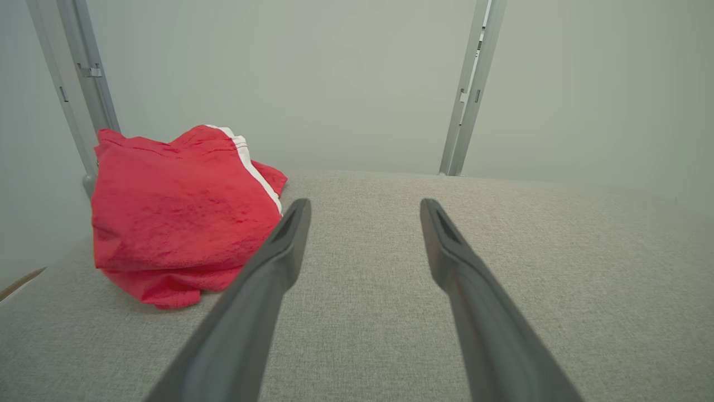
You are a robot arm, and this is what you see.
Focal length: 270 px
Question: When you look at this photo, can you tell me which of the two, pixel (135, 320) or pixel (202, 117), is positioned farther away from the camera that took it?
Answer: pixel (202, 117)

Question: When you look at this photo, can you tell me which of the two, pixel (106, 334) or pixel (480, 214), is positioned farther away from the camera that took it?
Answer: pixel (480, 214)

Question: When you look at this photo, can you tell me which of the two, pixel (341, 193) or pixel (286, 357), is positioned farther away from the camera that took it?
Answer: pixel (341, 193)

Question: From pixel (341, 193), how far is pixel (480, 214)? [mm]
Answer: approximately 209 millimeters

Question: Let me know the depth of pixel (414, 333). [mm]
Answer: approximately 229 millimeters

